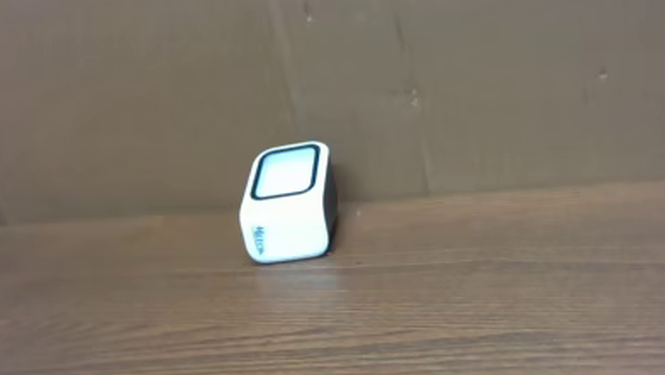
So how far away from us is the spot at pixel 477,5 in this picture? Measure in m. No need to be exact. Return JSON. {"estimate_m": 0.56}
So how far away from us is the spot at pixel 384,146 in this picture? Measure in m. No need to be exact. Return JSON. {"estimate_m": 0.66}
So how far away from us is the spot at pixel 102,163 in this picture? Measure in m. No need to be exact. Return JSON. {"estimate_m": 0.84}
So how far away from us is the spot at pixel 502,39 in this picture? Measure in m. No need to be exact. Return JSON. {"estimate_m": 0.56}
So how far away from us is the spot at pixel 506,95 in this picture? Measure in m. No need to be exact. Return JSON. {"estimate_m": 0.58}
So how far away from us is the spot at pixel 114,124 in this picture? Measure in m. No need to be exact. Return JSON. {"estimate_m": 0.80}
